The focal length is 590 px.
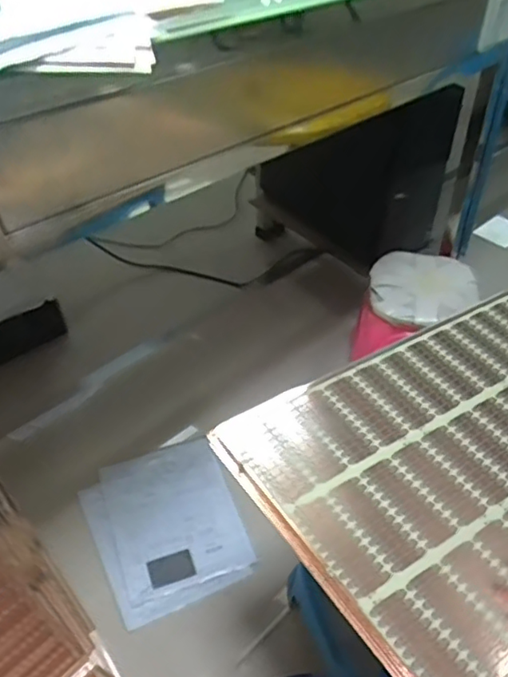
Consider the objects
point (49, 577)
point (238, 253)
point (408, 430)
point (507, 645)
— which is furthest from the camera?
point (238, 253)

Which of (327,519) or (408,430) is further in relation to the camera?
(408,430)

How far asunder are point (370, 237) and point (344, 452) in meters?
1.011

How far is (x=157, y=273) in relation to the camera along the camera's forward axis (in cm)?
154.6

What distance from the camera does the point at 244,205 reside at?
1.596m

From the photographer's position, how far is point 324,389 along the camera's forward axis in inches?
24.42

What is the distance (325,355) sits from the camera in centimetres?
152.9

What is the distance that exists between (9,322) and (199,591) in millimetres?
690

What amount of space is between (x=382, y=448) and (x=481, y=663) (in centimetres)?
21.6

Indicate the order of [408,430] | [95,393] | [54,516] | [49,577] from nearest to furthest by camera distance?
[408,430]
[49,577]
[54,516]
[95,393]

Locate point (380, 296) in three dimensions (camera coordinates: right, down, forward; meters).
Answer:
(0.242, -0.073, 1.111)

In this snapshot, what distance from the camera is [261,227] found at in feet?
5.339

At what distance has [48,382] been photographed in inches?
53.85

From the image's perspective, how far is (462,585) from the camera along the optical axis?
44.9 cm

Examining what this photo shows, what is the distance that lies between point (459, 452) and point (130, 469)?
2.359ft

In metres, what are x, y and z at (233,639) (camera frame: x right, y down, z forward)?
(-0.031, 0.475, 0.884)

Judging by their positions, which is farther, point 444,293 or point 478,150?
point 478,150

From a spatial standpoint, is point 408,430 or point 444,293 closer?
point 408,430

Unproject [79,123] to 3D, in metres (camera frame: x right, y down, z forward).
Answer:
(-0.145, -0.180, 0.578)

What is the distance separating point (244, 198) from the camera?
158.7 centimetres

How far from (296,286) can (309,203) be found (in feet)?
0.644

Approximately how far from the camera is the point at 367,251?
1529 mm

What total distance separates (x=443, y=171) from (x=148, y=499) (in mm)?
926
